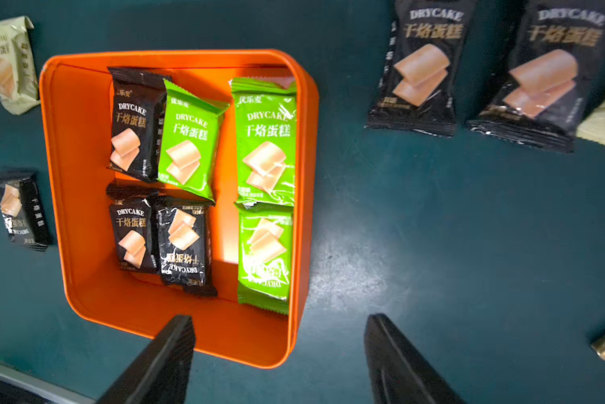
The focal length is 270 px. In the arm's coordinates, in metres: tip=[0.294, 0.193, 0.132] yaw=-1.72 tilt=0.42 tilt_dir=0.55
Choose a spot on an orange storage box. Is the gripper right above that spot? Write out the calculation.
Orange storage box: pixel (241, 333)
Spot straight below the gripper: (319, 229)
Offset right in the image ~ -0.053 m
Offset up in the image ~ -0.074 m
Image right, in the arm's axes = (cos(yaw), sin(yaw)) = (cos(-1.72), sin(-1.72)) = (-0.149, -0.989)
Image up, in the arm's axes = (-sin(yaw), cos(yaw)) = (0.989, -0.149)
Move = offset right * image right + offset up * image up = -0.053 * (-0.149, -0.989) + (-0.074) * (0.989, -0.149) = (-0.065, 0.063) m
Goal = tip + move = (0.294, 0.193) + (-0.065, 0.063) = (0.229, 0.256) m
Length of the move = sqrt((-0.065)**2 + 0.063**2) = 0.091 m
Lined up (within 0.02 m)? 0.091 >= 0.02, so no
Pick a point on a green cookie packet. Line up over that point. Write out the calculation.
Green cookie packet: pixel (193, 117)
Spot straight below the gripper: (319, 229)
Offset right in the image ~ -0.097 m
Offset up in the image ~ 0.079 m
Image right, in the arm's axes = (cos(yaw), sin(yaw)) = (cos(-1.72), sin(-1.72)) = (-0.149, -0.989)
Image up, in the arm's axes = (-sin(yaw), cos(yaw)) = (0.989, -0.149)
Move = offset right * image right + offset up * image up = -0.097 * (-0.149, -0.989) + 0.079 * (0.989, -0.149) = (0.093, 0.084) m
Goal = tip + move = (0.294, 0.193) + (0.093, 0.084) = (0.387, 0.277) m
Length of the move = sqrt(0.093**2 + 0.084**2) = 0.125 m
Already lined up (within 0.02 m)? 0.125 >= 0.02, so no
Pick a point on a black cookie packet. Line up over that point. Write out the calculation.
Black cookie packet: pixel (14, 186)
Spot straight below the gripper: (319, 229)
Offset right in the image ~ -0.310 m
Offset up in the image ~ 0.017 m
Image right, in the arm's axes = (cos(yaw), sin(yaw)) = (cos(-1.72), sin(-1.72)) = (-0.149, -0.989)
Image up, in the arm's axes = (-sin(yaw), cos(yaw)) = (0.989, -0.149)
Move = offset right * image right + offset up * image up = -0.310 * (-0.149, -0.989) + 0.017 * (0.989, -0.149) = (0.063, 0.304) m
Goal = tip + move = (0.294, 0.193) + (0.063, 0.304) = (0.357, 0.497) m
Length of the move = sqrt(0.063**2 + 0.304**2) = 0.310 m
Already lined up (within 0.02 m)? 0.310 >= 0.02, so no
